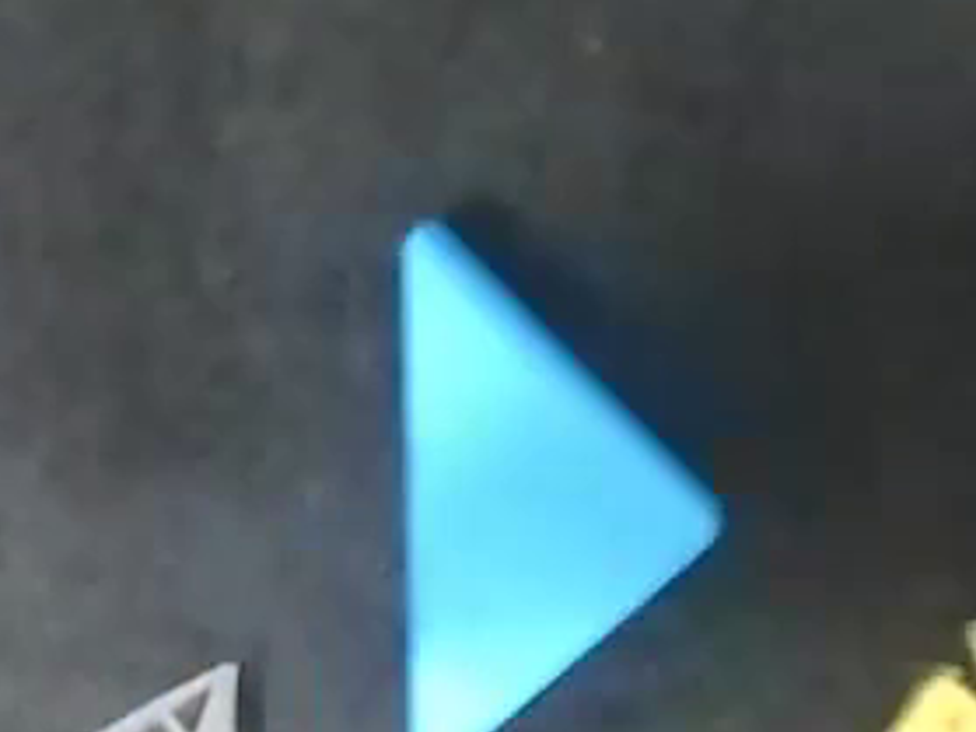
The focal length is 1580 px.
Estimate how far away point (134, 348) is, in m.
0.15
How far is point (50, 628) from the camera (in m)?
0.16
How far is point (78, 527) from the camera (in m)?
0.16
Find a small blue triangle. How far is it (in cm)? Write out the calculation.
Position in the image: (554, 513)
Edges: (408, 506), (716, 502)
Apparent span = √((716 - 408)² + (506 - 502)²) = 308 px
Physical span ≈ 2.7 cm
Distance from the camera = focal length · physical span / apparent span = 1580 · 2.7 / 308 = 13.9 cm
